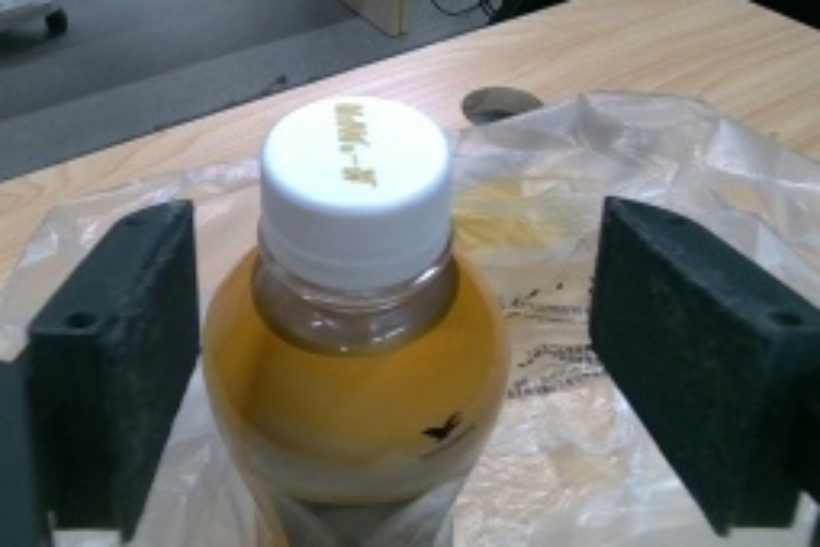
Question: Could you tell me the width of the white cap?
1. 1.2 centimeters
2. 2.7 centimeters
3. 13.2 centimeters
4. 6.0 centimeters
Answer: 2. 2.7 centimeters

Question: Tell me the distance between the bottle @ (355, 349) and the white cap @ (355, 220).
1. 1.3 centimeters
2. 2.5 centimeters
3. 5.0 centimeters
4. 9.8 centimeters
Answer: 2. 2.5 centimeters

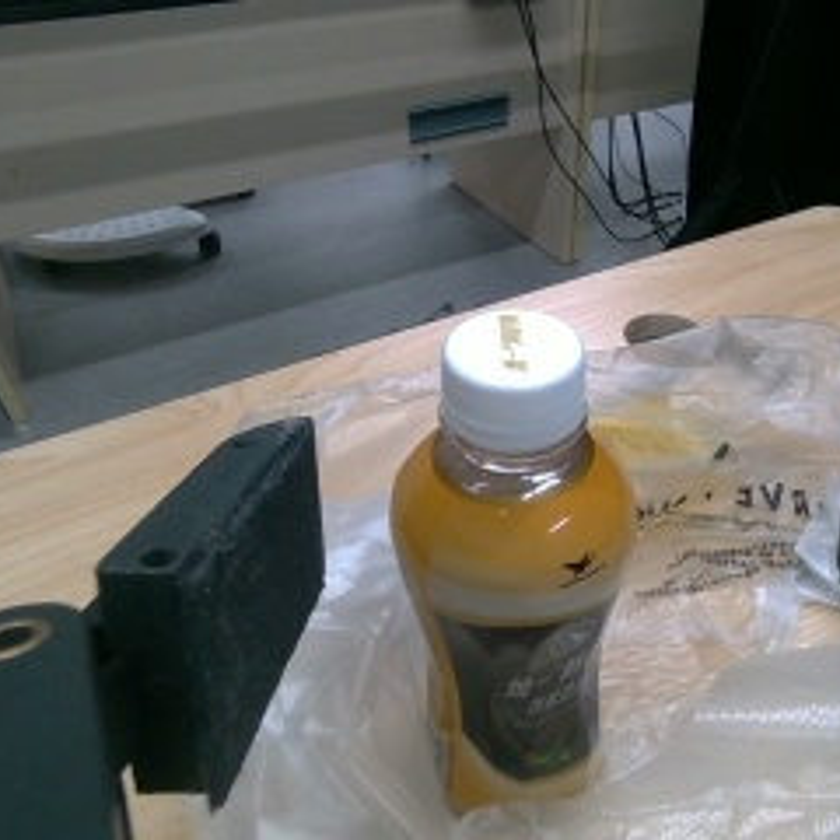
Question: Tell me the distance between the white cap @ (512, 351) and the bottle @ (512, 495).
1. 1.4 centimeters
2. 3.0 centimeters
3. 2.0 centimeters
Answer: 2. 3.0 centimeters

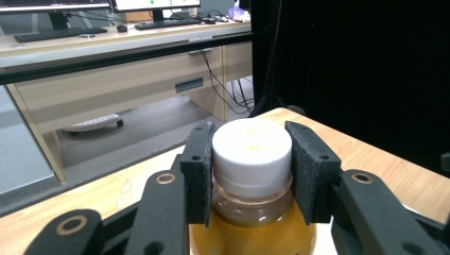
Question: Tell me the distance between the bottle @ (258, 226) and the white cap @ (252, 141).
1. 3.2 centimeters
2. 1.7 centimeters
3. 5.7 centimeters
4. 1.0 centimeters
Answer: 1. 3.2 centimeters

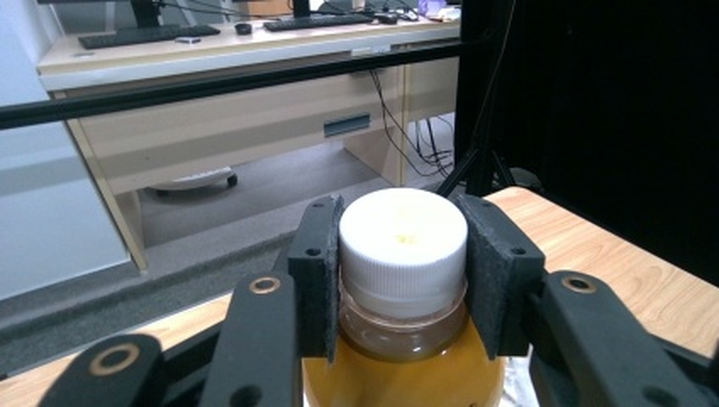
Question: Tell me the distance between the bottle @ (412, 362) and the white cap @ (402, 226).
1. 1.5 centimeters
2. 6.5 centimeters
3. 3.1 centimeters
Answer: 3. 3.1 centimeters

